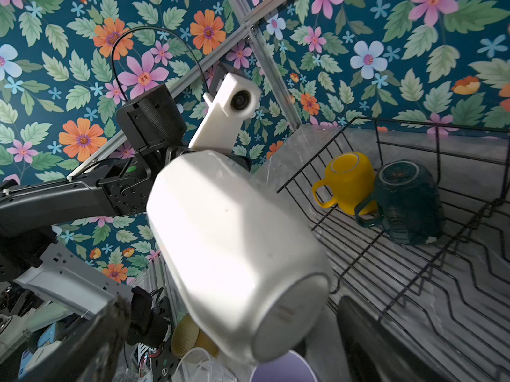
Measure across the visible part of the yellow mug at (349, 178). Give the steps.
Actual size ≈ 12.4 cm
Endpoints: (329, 207), (365, 156)
Size in pixels = √((365 − 329)² + (207 − 156)²) = 62 px
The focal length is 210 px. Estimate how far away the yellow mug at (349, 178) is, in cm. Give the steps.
Depth = focal length × actual size / size in pixels = 210 × 12.4 / 62 = 42.0 cm
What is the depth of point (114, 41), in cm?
61.4
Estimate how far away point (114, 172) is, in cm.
31.2
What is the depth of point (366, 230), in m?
0.423
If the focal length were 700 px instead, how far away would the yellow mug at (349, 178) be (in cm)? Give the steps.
Depth = focal length × actual size / size in pixels = 700 × 12.4 / 62 = 140.0 cm
